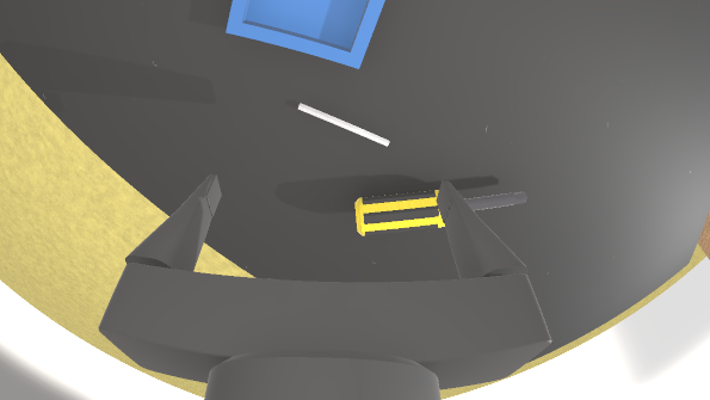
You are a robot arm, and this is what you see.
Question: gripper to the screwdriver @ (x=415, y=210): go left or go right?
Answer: right

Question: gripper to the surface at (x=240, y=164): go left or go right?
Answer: left

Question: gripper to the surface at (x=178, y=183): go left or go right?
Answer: left

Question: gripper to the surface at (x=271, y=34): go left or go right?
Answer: left

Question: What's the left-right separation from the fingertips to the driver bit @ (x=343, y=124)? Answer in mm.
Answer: 7 mm right

